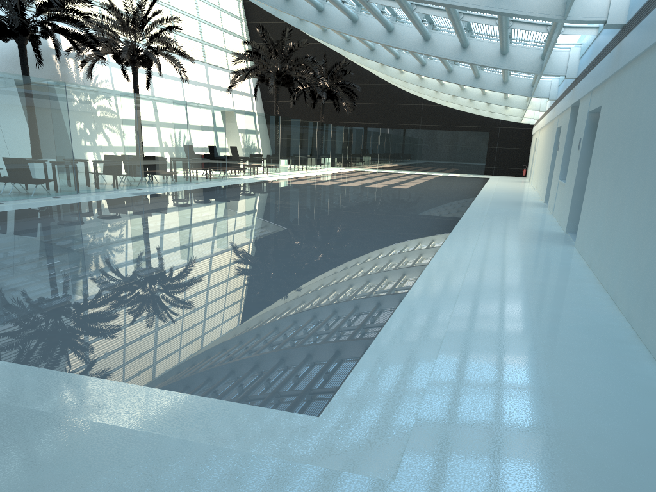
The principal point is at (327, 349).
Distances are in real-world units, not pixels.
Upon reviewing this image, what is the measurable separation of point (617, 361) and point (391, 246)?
5.27m

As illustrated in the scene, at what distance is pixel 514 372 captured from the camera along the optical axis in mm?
4018

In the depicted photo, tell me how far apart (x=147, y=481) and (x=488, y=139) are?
37412 millimetres

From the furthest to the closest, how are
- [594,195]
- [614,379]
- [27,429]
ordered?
[594,195] → [614,379] → [27,429]

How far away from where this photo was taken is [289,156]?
92.7ft

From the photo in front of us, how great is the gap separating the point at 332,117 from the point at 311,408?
39.3 meters

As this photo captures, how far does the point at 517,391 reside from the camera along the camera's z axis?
146 inches

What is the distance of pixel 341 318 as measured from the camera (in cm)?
524

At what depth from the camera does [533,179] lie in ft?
89.0

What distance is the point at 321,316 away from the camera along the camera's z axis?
5291 mm

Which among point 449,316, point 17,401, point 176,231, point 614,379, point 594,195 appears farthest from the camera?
point 176,231

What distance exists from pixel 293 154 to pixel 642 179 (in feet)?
81.8

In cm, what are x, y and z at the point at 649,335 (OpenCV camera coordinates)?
(267, -12, 465)

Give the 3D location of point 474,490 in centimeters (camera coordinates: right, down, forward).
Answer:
(68, 65, 260)

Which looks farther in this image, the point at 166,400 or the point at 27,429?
the point at 166,400

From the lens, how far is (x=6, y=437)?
288 cm

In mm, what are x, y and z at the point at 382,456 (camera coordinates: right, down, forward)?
(280, 551, 2892)

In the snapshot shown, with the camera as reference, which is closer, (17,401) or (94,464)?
(94,464)

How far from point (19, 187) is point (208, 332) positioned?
10622 millimetres

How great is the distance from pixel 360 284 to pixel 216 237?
366cm

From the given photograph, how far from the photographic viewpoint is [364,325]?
506 centimetres

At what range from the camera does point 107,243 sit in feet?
27.4

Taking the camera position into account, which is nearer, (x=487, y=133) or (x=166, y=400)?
(x=166, y=400)
